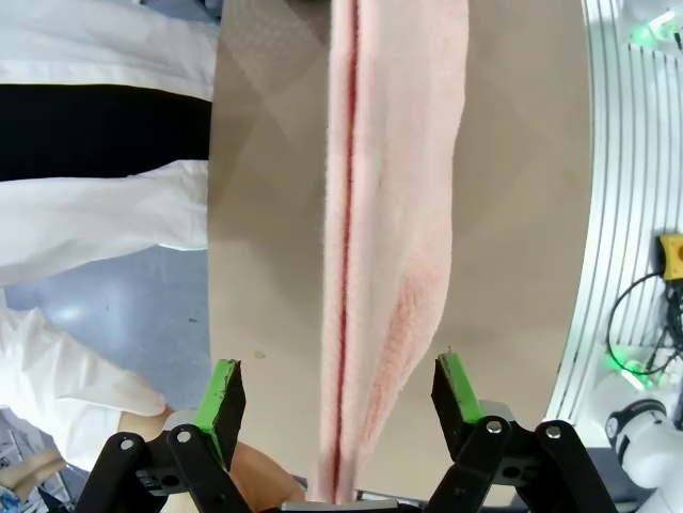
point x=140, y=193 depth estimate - 470 millimetres
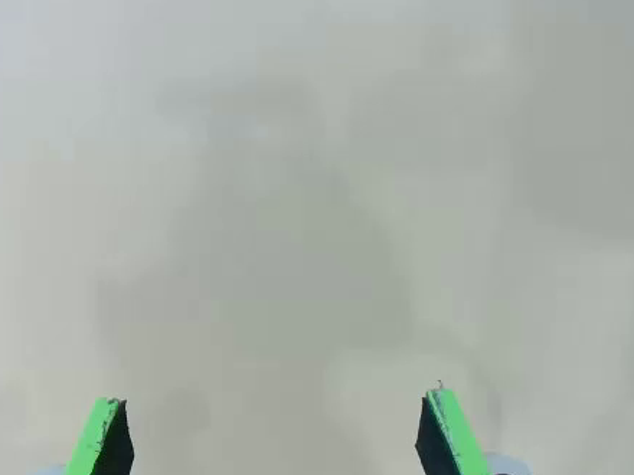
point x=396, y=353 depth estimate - 245 millimetres
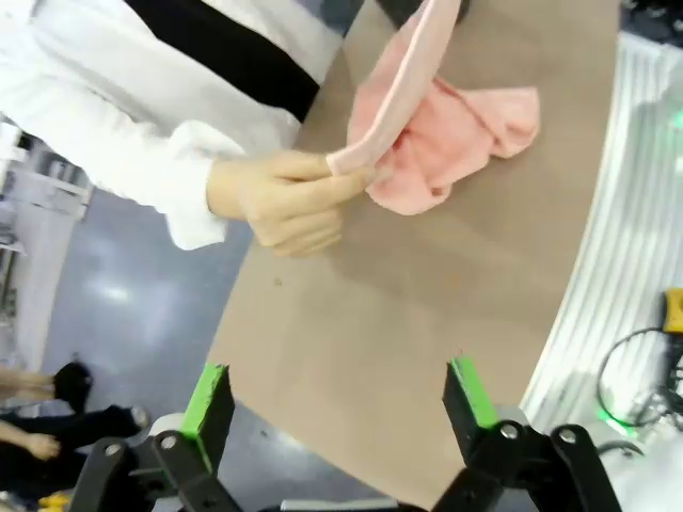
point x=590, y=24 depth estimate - 565 millimetres
